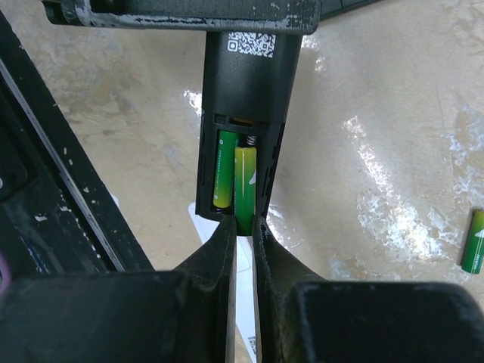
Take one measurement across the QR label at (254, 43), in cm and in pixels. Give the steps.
Physical size ≈ 1.8 cm
Opposite edges: (228, 41), (274, 46)
Size in pixels = √((274 - 228)² + (46 - 41)²) = 46 px
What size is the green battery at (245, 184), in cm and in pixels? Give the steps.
Physical size ≈ 4.0 cm
Opposite edges: (245, 148), (245, 235)
Size in pixels = 235 - 148 = 87 px
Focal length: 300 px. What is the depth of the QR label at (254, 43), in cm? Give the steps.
Distance = focal length · physical size / size in pixels = 300 · 1.8 / 46 = 11.7 cm
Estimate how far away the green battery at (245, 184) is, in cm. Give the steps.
Distance = focal length · physical size / size in pixels = 300 · 4.0 / 87 = 13.8 cm
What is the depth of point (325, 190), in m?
0.221
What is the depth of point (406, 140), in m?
0.205
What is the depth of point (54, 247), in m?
0.274
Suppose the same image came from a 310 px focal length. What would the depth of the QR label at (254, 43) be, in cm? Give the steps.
Distance = focal length · physical size / size in pixels = 310 · 1.8 / 46 = 12.1 cm
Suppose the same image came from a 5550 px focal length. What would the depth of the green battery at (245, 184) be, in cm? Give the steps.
Distance = focal length · physical size / size in pixels = 5550 · 4.0 / 87 = 255.2 cm
